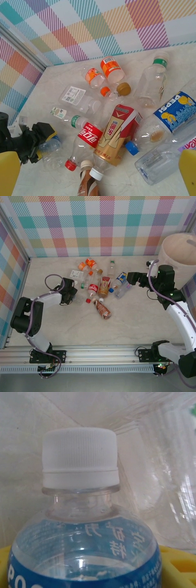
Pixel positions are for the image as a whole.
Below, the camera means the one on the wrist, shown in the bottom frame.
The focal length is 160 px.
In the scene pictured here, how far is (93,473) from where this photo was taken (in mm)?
69

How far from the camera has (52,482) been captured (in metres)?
0.07

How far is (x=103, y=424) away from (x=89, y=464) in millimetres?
64

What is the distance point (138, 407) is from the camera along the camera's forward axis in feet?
0.44

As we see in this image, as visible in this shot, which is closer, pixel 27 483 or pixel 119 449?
pixel 27 483

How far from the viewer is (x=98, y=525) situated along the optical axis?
67 millimetres

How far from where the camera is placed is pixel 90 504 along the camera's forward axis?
0.07 metres

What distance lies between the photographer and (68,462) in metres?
0.07

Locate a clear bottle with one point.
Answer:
[176, 473]

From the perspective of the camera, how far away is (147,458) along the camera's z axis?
147 mm

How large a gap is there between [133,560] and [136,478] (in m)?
0.09

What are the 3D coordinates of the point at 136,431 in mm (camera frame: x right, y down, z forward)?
(32, -49, 136)

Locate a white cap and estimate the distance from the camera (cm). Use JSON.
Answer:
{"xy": [79, 457], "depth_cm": 6.7}

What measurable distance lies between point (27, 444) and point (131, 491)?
0.09 m

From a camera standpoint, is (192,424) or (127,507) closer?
(192,424)

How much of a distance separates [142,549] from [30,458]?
79mm

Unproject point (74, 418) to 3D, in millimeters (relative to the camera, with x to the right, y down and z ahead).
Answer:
(-16, -49, 107)

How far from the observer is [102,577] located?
0.174 ft

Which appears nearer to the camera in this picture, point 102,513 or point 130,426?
point 102,513
